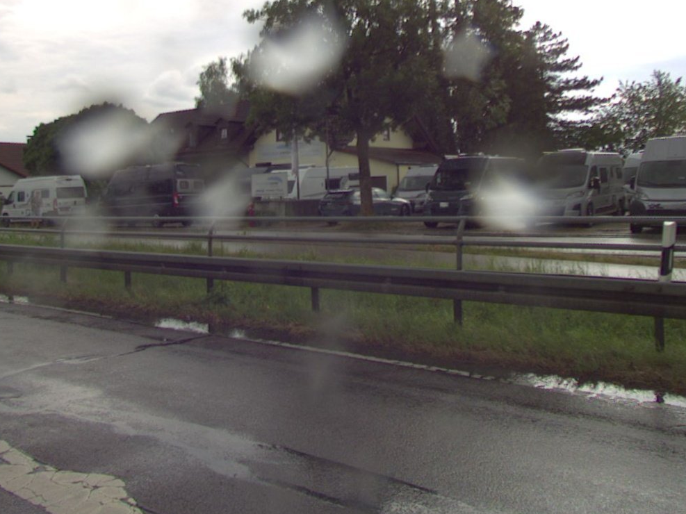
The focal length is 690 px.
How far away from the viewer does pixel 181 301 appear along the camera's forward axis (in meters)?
10.1

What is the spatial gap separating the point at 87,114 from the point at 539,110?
38.9 metres

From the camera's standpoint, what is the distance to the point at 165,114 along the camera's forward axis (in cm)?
5491

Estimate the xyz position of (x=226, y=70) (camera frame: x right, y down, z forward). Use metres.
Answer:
(-12.70, -19.80, 73.80)

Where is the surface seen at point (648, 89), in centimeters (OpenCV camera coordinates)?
(2558, -1384, 6072)

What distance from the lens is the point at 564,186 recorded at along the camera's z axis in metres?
23.2

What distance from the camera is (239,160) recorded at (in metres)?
44.1

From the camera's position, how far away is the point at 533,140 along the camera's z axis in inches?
2077

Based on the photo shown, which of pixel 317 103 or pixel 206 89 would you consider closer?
pixel 317 103

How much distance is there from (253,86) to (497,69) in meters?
52.6

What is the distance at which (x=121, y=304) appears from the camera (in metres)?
10.2

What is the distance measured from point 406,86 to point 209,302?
1359 cm

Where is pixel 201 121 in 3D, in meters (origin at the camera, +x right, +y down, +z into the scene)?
(-9.98, -9.30, 47.70)

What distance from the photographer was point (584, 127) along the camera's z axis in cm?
6128

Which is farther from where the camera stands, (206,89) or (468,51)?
(206,89)

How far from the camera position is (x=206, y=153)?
45445mm

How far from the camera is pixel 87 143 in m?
38.2

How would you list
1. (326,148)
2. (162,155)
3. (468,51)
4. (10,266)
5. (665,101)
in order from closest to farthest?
(10,266) → (468,51) → (326,148) → (162,155) → (665,101)

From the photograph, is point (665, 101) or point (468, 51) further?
point (665, 101)

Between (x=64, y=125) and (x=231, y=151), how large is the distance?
10656mm

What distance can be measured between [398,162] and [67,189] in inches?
696

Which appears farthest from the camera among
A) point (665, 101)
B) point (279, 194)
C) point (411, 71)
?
point (665, 101)

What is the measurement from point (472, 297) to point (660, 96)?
60.9 metres
